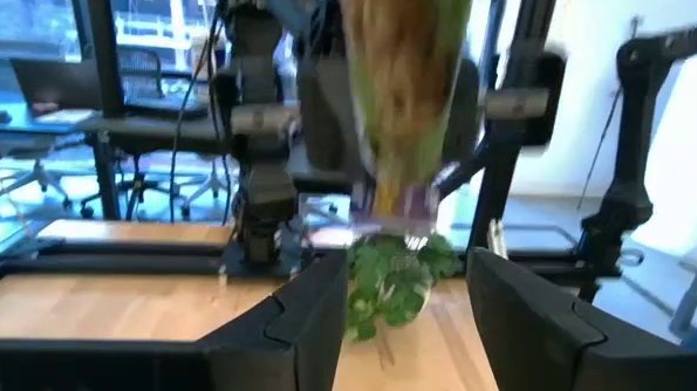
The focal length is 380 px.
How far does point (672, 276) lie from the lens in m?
2.302

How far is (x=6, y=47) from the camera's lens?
2.752 metres

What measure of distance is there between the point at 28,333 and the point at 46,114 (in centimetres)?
174.0

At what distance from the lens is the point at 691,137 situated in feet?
7.980

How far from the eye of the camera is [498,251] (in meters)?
0.596

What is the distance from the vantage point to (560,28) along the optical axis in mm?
2894

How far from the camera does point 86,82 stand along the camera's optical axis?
1.906m

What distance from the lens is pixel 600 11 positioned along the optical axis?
281.6cm

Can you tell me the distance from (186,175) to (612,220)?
277.1 centimetres

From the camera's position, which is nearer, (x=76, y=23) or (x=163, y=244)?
(x=163, y=244)

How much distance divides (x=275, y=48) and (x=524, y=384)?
1.688ft

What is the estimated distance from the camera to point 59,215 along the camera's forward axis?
245.7 centimetres

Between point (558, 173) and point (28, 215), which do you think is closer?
point (28, 215)

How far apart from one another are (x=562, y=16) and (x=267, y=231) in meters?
3.224

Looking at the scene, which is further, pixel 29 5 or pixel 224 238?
pixel 29 5

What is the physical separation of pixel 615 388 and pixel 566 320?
16 mm

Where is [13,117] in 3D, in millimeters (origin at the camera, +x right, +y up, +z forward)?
(-1448, 337, 1674)

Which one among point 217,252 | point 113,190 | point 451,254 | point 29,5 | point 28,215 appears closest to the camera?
point 451,254

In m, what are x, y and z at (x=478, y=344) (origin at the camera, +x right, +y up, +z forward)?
(0.174, -0.200, 0.499)

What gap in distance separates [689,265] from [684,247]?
7.044ft

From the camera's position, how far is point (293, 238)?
665 mm

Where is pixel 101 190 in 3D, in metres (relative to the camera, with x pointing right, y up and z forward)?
(-1.362, 0.029, 2.119)

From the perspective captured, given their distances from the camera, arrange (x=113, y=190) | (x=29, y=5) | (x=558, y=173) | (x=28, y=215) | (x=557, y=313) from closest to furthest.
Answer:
(x=557, y=313) → (x=113, y=190) → (x=28, y=215) → (x=29, y=5) → (x=558, y=173)
